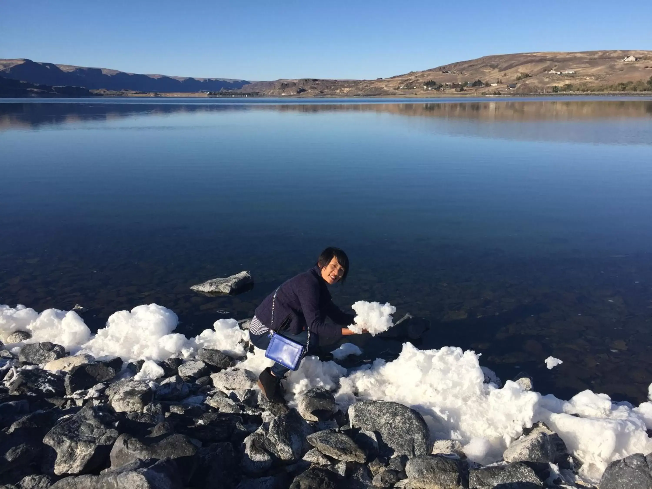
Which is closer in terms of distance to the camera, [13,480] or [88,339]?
[13,480]

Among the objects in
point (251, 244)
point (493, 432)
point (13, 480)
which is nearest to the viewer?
point (13, 480)

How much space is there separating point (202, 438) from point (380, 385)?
2.39m

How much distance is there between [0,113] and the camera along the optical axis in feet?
185

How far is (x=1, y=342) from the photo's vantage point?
25.1 feet

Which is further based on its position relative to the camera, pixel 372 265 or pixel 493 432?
pixel 372 265

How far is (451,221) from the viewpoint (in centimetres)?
1381

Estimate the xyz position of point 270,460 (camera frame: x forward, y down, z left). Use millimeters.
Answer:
(4816, 2113, 544)

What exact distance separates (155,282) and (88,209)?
6753 mm

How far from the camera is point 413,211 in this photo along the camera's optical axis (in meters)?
14.8

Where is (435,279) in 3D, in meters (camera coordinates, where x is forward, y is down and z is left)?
(10.09, 0.72, -2.24)

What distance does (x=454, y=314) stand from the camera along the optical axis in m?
8.74

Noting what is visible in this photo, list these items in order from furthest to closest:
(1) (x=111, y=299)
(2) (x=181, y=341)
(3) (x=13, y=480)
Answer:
(1) (x=111, y=299) > (2) (x=181, y=341) > (3) (x=13, y=480)

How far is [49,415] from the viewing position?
546 centimetres

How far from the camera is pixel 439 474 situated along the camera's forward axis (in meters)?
4.54

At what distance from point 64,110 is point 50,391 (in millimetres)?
70265

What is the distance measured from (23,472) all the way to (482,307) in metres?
7.23

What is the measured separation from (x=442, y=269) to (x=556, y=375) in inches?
153

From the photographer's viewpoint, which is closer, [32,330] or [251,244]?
[32,330]

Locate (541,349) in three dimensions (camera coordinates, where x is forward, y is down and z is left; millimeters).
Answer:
(7609, 1626, -3341)

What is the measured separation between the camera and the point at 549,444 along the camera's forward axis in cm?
495

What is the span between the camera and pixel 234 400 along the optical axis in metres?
5.95

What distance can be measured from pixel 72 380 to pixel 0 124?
146 ft
